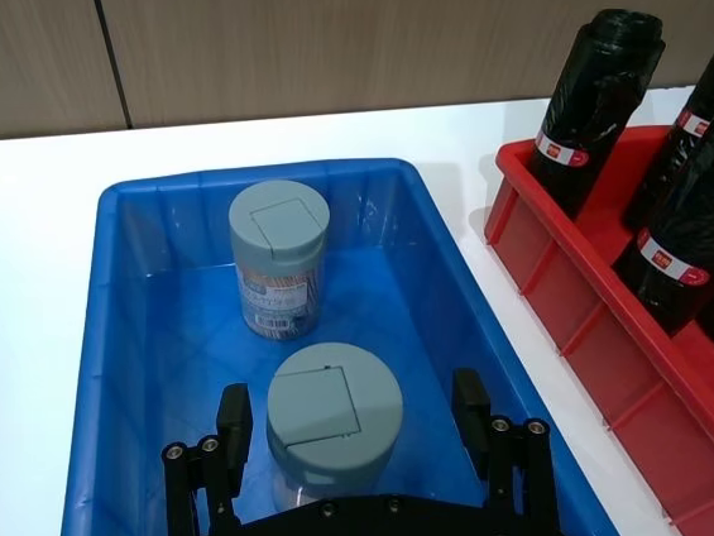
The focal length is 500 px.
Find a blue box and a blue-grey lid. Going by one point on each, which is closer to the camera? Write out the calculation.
Blue box: pixel (169, 340), depth: about 28.5 cm
Blue-grey lid: pixel (335, 397), depth: about 18.4 cm
Depths: 18.4 < 28.5
Closer: blue-grey lid
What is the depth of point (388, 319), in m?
0.31
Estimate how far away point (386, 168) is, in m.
0.31
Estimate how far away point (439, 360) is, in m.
0.28
